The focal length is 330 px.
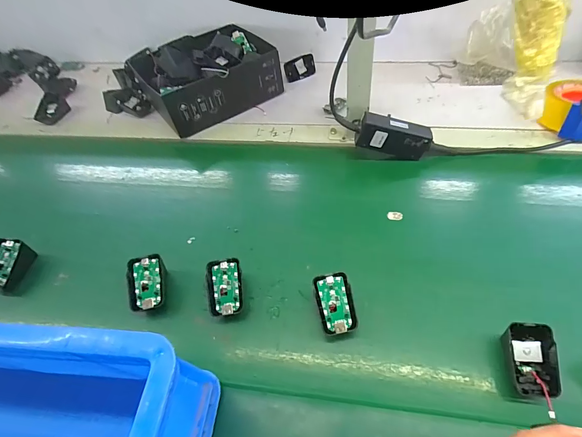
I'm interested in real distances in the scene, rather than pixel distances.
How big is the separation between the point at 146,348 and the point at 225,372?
0.141 meters

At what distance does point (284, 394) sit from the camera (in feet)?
1.175

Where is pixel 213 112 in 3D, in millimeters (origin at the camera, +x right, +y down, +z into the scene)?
(-146, -203, 647)

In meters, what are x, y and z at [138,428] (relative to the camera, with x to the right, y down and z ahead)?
(-0.101, 0.140, 0.227)

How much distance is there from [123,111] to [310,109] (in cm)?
40.6

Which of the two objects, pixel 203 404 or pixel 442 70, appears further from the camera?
pixel 442 70

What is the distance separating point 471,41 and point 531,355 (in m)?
0.540

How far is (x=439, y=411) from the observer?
327 millimetres

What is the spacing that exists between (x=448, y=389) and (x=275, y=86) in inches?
23.82

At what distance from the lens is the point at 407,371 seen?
0.359m

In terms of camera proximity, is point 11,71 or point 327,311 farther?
point 11,71

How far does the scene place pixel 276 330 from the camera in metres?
0.405

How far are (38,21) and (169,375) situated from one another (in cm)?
104.4

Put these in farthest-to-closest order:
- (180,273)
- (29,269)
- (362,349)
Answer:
(29,269)
(180,273)
(362,349)

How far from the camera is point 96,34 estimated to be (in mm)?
842

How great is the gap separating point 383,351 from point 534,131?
47.2 centimetres

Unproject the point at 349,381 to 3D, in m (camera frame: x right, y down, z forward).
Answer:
(0.066, 0.179, 0.360)

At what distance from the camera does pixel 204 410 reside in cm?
33.5

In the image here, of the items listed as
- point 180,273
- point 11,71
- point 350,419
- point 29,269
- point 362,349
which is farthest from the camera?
point 11,71

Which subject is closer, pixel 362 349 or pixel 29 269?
pixel 362 349

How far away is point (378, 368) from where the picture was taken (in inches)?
14.39

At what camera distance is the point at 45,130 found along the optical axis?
2.355 feet

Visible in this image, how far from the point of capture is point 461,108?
615 millimetres
